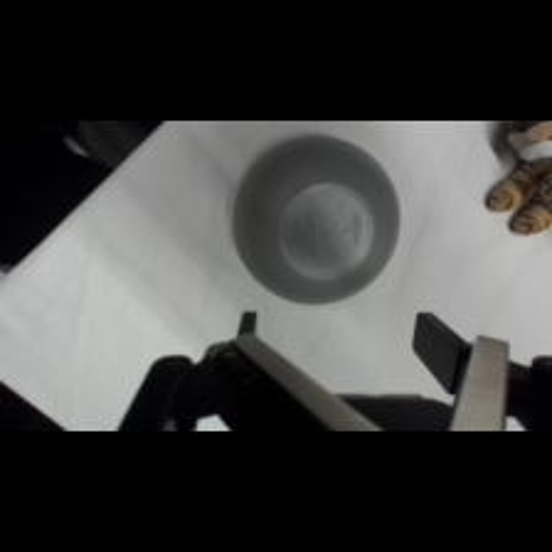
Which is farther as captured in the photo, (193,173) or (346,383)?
(346,383)

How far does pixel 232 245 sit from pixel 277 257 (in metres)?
0.07

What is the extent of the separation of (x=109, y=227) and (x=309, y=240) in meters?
0.21

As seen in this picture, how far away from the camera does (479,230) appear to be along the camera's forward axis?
1.079 ft

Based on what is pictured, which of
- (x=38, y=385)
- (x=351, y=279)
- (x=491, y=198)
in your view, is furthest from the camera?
(x=38, y=385)

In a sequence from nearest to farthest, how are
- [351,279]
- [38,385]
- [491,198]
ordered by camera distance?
1. [351,279]
2. [491,198]
3. [38,385]

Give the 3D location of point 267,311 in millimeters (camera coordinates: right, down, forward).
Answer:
(-11, 37, 346)

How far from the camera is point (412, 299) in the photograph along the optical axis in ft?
1.15

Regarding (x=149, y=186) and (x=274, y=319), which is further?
(x=274, y=319)

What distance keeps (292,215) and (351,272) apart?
7.7 centimetres

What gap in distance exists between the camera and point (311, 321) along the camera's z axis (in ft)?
1.15

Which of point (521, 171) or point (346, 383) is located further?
point (346, 383)

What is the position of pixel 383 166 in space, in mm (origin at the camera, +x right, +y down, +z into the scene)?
(109, -117, 306)

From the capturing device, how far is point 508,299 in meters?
0.35

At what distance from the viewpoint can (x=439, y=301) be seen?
13.83 inches

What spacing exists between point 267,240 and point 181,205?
0.355 ft

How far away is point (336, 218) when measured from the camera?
0.863 feet

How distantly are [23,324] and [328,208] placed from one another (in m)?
0.36

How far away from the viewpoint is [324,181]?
0.858 ft

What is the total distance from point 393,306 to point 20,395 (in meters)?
0.46

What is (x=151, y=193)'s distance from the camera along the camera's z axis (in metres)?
0.30

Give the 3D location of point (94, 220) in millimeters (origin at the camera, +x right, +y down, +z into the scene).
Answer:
(-190, -62, 310)

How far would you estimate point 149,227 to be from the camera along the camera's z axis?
0.32 m
